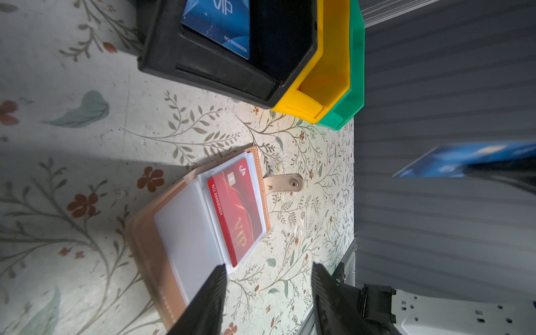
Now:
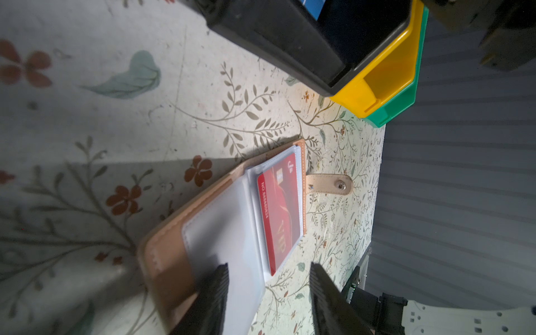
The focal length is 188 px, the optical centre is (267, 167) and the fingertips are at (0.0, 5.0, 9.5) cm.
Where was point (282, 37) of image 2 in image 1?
[206, 69]
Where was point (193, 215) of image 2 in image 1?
[153, 215]
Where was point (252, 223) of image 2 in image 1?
[209, 220]
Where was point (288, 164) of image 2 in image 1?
[239, 168]
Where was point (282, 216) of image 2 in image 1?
[239, 213]
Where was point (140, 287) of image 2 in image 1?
[101, 278]
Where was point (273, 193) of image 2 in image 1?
[225, 193]
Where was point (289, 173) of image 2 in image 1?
[241, 176]
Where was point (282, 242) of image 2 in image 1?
[241, 237]
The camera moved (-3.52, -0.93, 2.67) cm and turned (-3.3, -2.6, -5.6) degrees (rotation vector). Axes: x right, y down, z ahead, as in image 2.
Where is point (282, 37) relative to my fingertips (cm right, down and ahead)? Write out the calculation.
Same point in image 1: (206, 69)
Lens distortion: small
With the camera's turn undone = (206, 69) rotated by (3.3, 2.6, 5.6) degrees = (224, 51)
Disparity in x = 224 - 282 = -58 px
Pixels from centre = 224 - 267 = -43 px
Depth = (focal length * move right - pixels from centre * move ahead) / disparity = (188 * (-3.52) - (-43) * 2.67) / (-58) = (-661.76 - (-114.81)) / (-58) = -546.95 / (-58) = 9.4 cm
Right of the camera ≈ 0.7 cm
Down from the camera ≈ -6.1 cm
Offset = (right, down, depth) - fingertips = (0.7, -6.1, 9.4) - (0.0, 5.0, 9.5) = (0.7, -11.1, -0.1) cm
If I closed now, would that point be between the fingertips? no
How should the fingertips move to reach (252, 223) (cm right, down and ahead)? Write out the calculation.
Same point in image 1: (209, 220)
Lens distortion: small
With the camera's turn undone = (209, 220) rotated by (3.3, 2.6, 5.6) degrees = (215, 203)
Disparity in x = 215 - 252 = -37 px
Pixels from centre = 215 - 267 = -52 px
Depth = (focal length * move right - pixels from centre * move ahead) / disparity = (188 * (-3.52) - (-52) * 2.67) / (-37) = (-661.76 - (-138.84)) / (-37) = -522.92 / (-37) = 14.1 cm
Right of the camera ≈ -1.1 cm
Down from the camera ≈ 3.9 cm
Offset = (right, down, depth) - fingertips = (-1.1, 3.9, 14.1) - (0.0, 5.0, 9.5) = (-1.1, -1.1, 4.6) cm
If I closed now, would that point be between the fingertips? no
